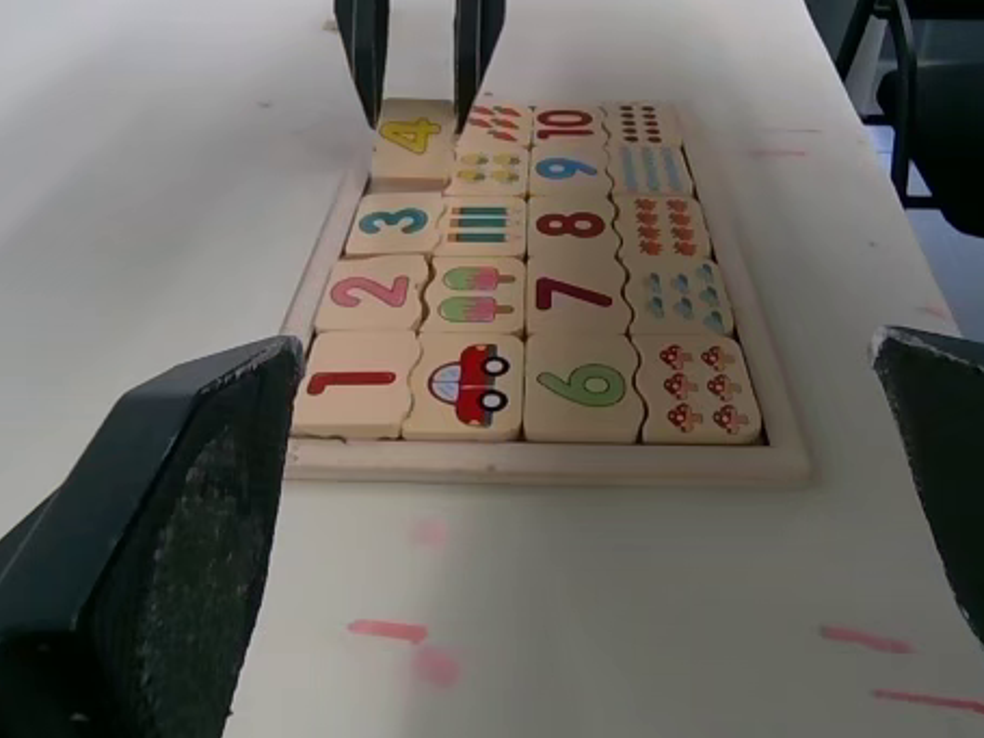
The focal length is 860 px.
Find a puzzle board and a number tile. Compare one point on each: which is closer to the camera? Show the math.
Puzzle board: at (526, 306), depth ≈ 23.7 cm
Number tile: at (580, 392), depth ≈ 20.7 cm
Comparison: 20.7 < 23.7
Answer: number tile
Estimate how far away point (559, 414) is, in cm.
20.2
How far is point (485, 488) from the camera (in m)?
0.188
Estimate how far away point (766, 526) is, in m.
0.180
